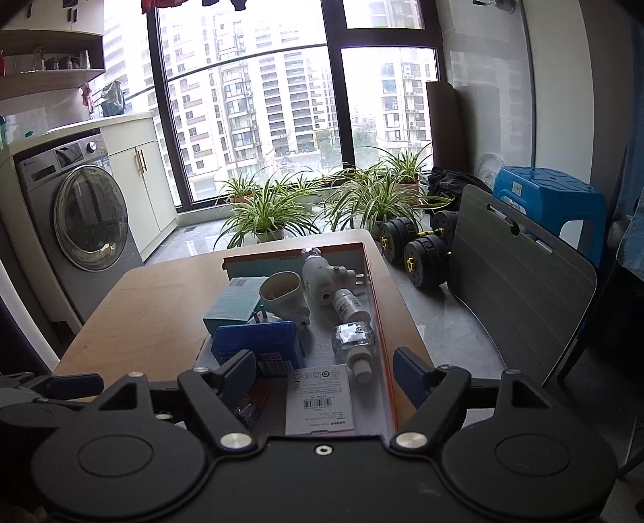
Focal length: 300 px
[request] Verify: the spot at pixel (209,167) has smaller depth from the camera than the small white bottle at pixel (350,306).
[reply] Nope
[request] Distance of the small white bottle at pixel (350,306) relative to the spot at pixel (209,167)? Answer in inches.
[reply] 76.0 in
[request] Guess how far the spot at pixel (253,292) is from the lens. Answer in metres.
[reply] 0.402 m
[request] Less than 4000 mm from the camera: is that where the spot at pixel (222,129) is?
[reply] Yep
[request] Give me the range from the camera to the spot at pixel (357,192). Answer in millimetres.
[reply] 1244 mm
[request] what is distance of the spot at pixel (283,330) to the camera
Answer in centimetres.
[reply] 28.7 cm
